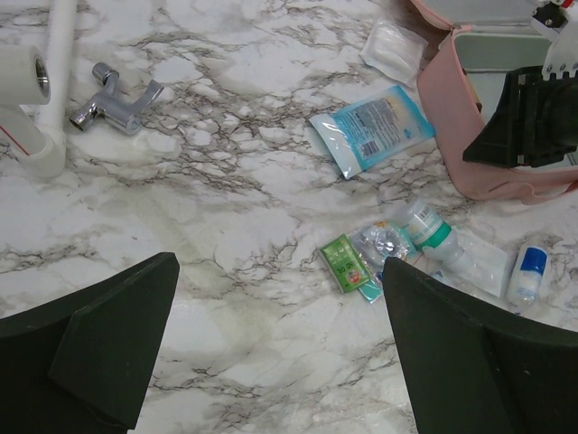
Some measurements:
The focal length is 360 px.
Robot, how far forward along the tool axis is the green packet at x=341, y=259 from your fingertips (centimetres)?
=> 14.0cm.
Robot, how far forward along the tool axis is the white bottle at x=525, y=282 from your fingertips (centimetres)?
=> 14.5cm.
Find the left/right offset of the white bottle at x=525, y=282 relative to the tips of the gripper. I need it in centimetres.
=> Right by 30.4cm.
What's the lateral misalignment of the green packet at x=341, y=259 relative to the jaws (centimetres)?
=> Right by 6.3cm.
